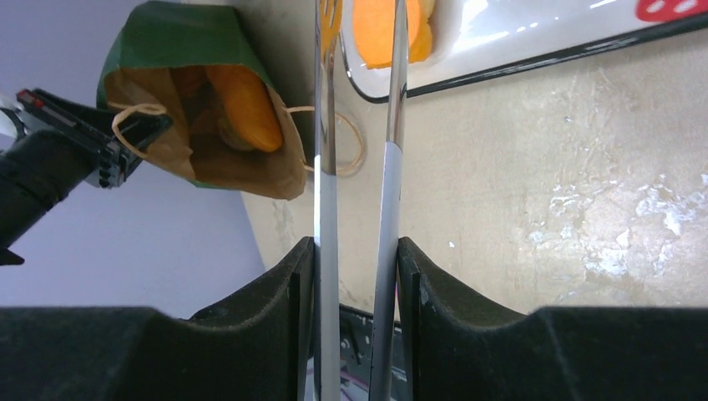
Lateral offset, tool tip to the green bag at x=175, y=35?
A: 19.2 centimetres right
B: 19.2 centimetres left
B

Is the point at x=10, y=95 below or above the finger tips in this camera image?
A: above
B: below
A

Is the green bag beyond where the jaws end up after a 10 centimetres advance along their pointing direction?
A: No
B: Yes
B

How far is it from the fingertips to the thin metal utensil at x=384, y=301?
3.1 centimetres

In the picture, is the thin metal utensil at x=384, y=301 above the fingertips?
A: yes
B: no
B

